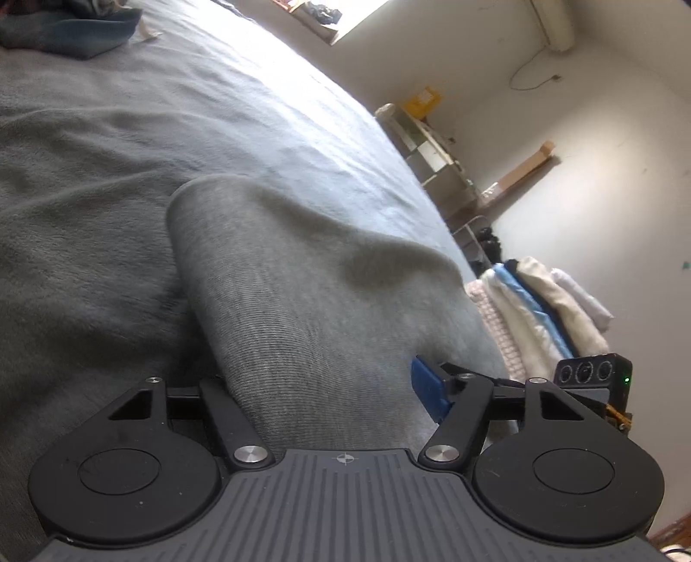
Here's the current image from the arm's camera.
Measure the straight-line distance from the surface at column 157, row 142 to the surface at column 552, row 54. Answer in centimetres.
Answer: Straight line: 314.5 centimetres.
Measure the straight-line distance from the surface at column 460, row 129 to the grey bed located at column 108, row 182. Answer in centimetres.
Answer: Straight line: 273.1 centimetres.
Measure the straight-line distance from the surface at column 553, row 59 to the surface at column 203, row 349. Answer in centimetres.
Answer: Straight line: 317.2 centimetres.
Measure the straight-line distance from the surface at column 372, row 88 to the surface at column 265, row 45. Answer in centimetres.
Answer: Straight line: 146.1 centimetres.
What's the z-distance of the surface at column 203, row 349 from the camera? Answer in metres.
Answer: Somewhere near 0.167 metres.
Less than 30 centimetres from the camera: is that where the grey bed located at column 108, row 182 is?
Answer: Yes.
